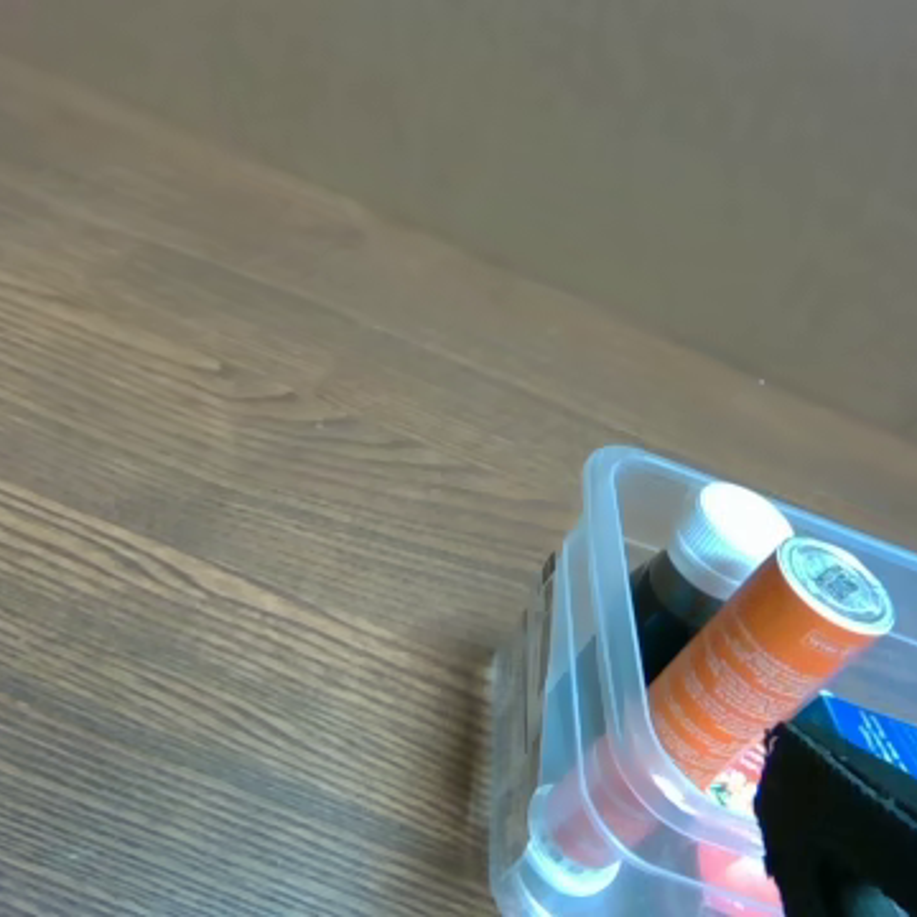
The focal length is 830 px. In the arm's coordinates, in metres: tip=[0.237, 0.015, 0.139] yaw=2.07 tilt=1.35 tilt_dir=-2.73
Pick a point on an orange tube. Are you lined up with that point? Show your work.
Orange tube: at (755, 655)
Where the gripper would land, going straight down: below the picture
Error right in the picture ≈ 0.104 m
Error up in the picture ≈ 0.062 m
Picture right, in the arm's axes = (cos(yaw), sin(yaw)) = (cos(2.07), sin(2.07)) = (-0.479, 0.878)
Picture up, in the arm's axes = (-sin(yaw), cos(yaw)) = (-0.878, -0.479)
Move = error right × picture right + error up × picture up = 0.104 × (-0.479, 0.878) + 0.062 × (-0.878, -0.479) = (-0.104, 0.062) m
Target = tip + move = (0.237, 0.015) + (-0.104, 0.062) = (0.133, 0.077) m
Distance to move = √((-0.104)² + 0.062²) = 0.121 m
Lined up (within 0.02 m)? 0.121 ≥ 0.02, so no
